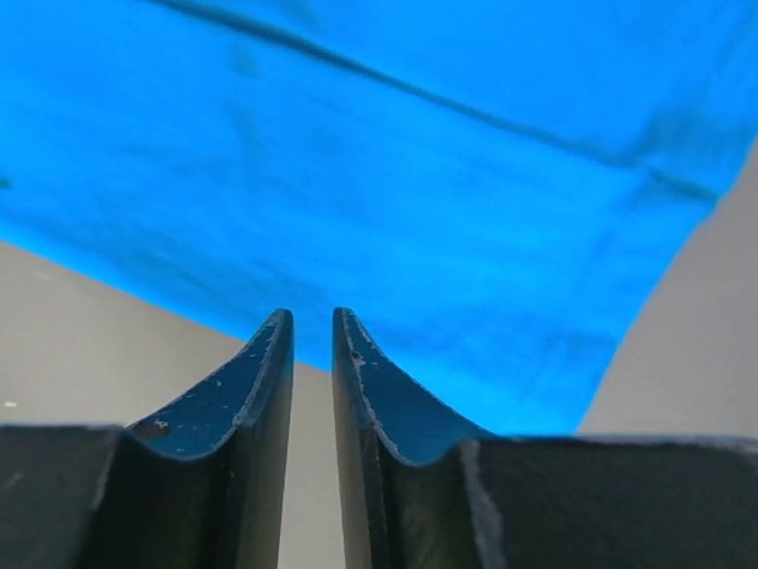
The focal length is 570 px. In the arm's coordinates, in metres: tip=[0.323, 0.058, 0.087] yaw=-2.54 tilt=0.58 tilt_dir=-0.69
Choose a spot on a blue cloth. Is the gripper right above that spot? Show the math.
Blue cloth: pixel (448, 111)
Going straight down, the gripper lands at: (347, 232)
Gap right in the picture: about 0.035 m
Gap up in the picture: about 0.046 m
Picture right, in the arm's axes = (cos(yaw), sin(yaw)) = (cos(-2.54), sin(-2.54)) = (-0.824, -0.566)
Picture up, in the arm's axes = (-sin(yaw), cos(yaw)) = (0.566, -0.824)
Move = gap right * picture right + gap up * picture up = 0.035 * (-0.824, -0.566) + 0.046 * (0.566, -0.824) = (-0.003, -0.058) m
Target = tip + move = (0.323, 0.058) + (-0.003, -0.058) = (0.320, 0.000) m
Distance to move = sqrt((-0.003)^2 + (-0.058)^2) = 0.058 m
Lined up (within 0.02 m)? 0.058 >= 0.02, so no
